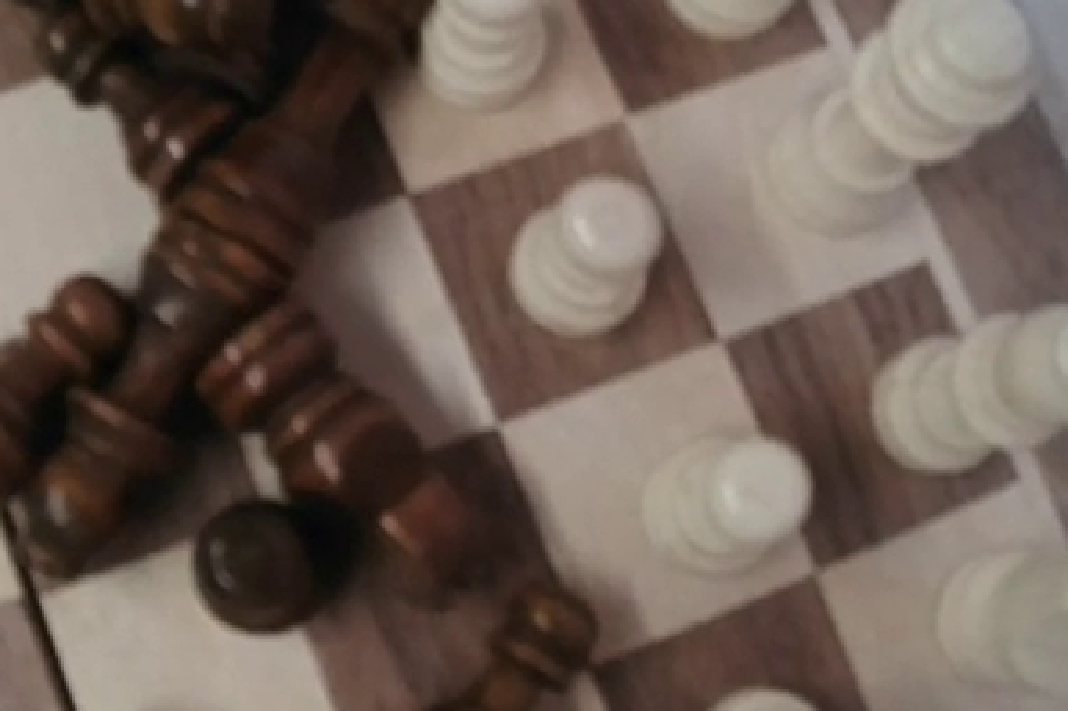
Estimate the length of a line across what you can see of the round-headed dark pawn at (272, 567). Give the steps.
Actual size ≈ 1.3 cm
Edge pixels: (272, 502), (272, 632)
Size in the image = 632 − 502 = 130 px
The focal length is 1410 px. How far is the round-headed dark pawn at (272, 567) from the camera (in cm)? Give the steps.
Distance = focal length × actual size ÷ size in the image = 1410 × 1.3 ÷ 130 = 14.1 cm
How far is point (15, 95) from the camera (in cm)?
17.6
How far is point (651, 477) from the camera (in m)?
0.164
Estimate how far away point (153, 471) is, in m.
0.155
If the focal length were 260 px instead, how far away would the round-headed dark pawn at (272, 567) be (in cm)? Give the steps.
Distance = focal length × actual size ÷ size in the image = 260 × 1.3 ÷ 130 = 2.6 cm
